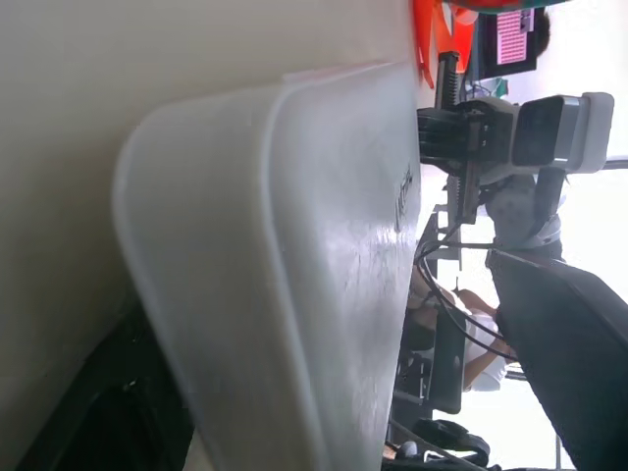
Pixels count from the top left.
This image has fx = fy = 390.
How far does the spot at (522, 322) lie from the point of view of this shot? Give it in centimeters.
About 8.6 cm
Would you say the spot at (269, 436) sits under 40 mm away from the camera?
No
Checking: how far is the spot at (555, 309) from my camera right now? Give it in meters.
About 0.073 m
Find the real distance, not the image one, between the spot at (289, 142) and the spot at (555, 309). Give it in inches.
About 2.3 in
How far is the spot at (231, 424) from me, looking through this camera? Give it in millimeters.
About 64 mm
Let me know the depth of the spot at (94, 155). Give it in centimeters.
About 6.9 cm
